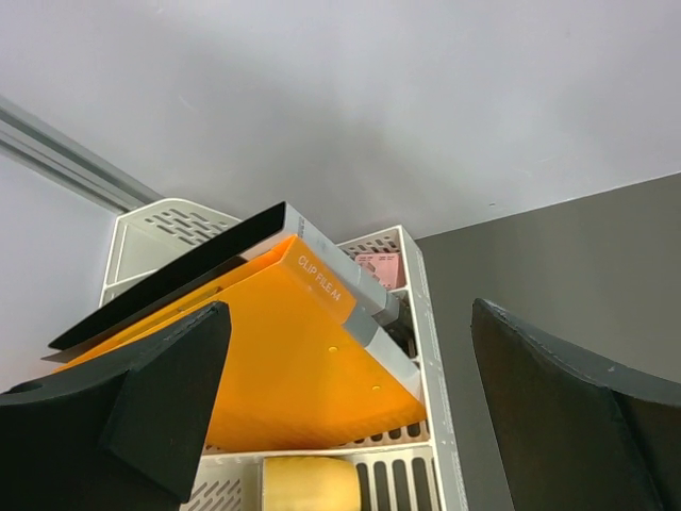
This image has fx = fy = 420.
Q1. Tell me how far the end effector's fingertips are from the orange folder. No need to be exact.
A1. ~0.25 metres

